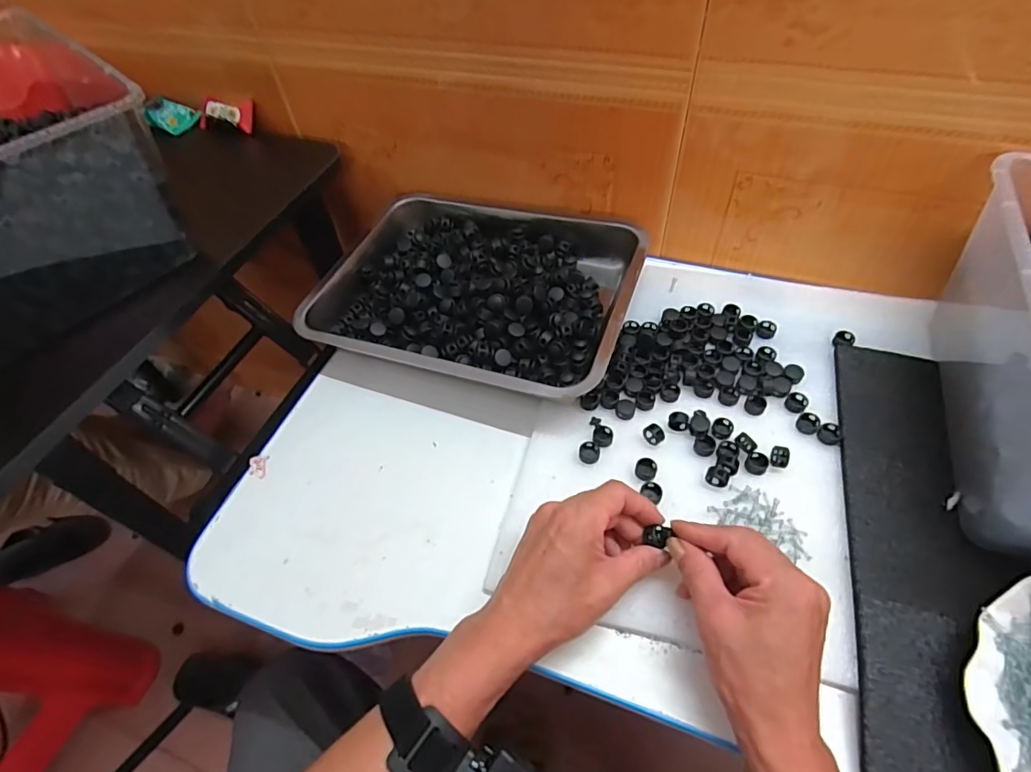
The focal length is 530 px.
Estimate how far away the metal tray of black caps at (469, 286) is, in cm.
55.0
